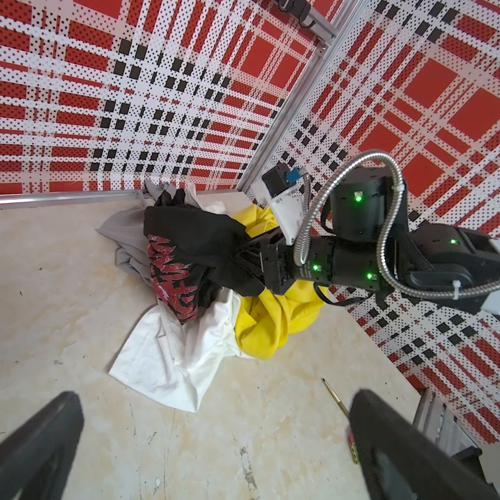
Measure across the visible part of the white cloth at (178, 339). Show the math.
Physical size: about 14.2 cm
Endpoints: (149, 310), (214, 374)
Size in pixels = sqrt((214 - 149)^2 + (374 - 310)^2) = 91 px
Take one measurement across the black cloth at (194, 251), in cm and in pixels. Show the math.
Physical size: about 16.2 cm
Endpoints: (150, 263), (250, 237)
Size in pixels = sqrt((250 - 150)^2 + (263 - 237)^2) = 103 px
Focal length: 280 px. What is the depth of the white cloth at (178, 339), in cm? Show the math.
Depth = focal length * physical size / size in pixels = 280 * 14.2 / 91 = 43.7 cm
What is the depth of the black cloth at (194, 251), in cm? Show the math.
Depth = focal length * physical size / size in pixels = 280 * 16.2 / 103 = 44.0 cm
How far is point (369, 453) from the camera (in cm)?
8.3
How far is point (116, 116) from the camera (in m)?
0.555
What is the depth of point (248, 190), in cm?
96.5
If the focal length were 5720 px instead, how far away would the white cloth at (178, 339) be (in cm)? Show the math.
Depth = focal length * physical size / size in pixels = 5720 * 14.2 / 91 = 892.6 cm
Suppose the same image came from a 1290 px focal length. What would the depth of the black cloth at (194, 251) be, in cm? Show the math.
Depth = focal length * physical size / size in pixels = 1290 * 16.2 / 103 = 202.9 cm
